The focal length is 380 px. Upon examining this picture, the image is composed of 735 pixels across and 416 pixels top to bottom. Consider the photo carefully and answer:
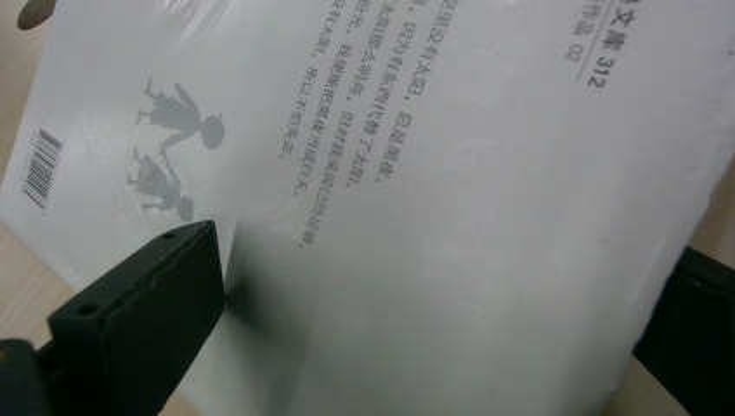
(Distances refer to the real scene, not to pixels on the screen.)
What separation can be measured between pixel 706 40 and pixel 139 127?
130 mm

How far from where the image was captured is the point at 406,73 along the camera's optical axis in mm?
74

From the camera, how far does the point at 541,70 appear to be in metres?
0.069

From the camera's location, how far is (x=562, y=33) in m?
0.067

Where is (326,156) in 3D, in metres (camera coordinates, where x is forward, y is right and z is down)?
(0.079, -0.008, -0.011)

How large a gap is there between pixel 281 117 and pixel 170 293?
43 mm

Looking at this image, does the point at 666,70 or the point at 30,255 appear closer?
the point at 666,70

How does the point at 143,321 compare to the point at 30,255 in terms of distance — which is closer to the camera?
the point at 143,321

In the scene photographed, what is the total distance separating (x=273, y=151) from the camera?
0.085m

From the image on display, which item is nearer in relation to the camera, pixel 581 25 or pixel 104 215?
pixel 581 25

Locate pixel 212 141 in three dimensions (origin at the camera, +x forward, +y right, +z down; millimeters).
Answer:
(93, -38, -16)

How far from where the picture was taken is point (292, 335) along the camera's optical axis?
3.22 inches

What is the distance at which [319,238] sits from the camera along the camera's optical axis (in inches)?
3.08

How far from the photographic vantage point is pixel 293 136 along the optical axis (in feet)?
0.271

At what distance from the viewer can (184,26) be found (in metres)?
0.104

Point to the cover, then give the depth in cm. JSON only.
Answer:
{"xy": [416, 215], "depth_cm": 7.8}

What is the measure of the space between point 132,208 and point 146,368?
0.059 meters

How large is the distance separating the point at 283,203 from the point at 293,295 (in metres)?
0.020
